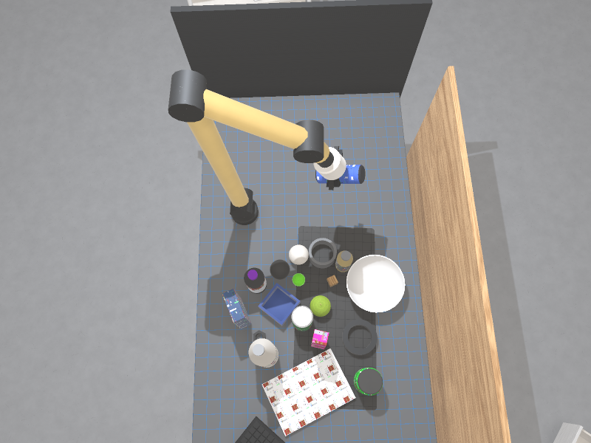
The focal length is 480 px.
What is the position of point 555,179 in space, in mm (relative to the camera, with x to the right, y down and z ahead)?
(1372, -220, 2530)

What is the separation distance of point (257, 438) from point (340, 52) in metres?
1.255

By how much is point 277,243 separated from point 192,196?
3.367 ft

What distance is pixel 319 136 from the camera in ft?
3.722

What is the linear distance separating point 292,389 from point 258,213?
595 mm

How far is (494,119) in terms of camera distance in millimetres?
2646

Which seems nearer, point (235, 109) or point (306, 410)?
point (235, 109)

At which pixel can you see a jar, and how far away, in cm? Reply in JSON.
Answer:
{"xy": [368, 381], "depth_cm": 141.0}

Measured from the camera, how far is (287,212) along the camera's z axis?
1.688 metres

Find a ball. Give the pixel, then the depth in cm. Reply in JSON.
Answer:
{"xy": [298, 255], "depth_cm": 157.1}

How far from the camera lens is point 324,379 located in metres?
1.500

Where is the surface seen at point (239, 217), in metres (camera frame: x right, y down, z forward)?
(-0.188, -0.014, 1.618)

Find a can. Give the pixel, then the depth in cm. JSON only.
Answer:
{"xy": [302, 318], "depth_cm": 145.2}

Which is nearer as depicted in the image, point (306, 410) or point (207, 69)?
point (306, 410)

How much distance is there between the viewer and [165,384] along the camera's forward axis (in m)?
2.243

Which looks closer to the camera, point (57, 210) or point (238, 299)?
point (238, 299)

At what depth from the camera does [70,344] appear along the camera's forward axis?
2.307 metres

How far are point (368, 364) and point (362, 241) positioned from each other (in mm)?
407

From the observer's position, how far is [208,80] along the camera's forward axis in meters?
1.724

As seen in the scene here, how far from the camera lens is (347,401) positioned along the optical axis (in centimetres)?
147.9
